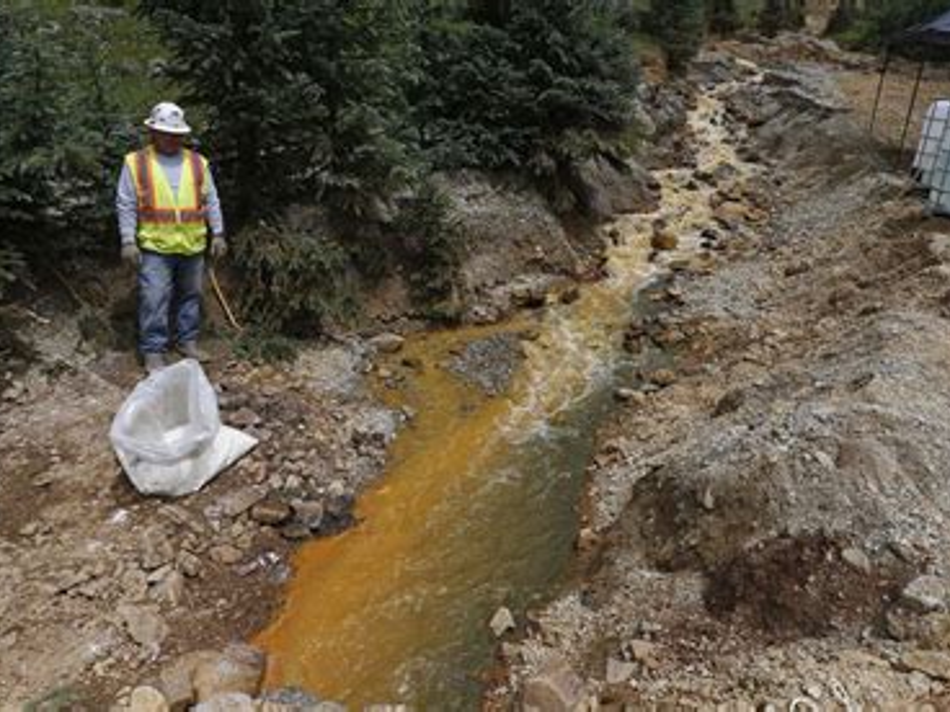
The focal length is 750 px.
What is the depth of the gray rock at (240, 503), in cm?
621.5
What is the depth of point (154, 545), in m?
5.598
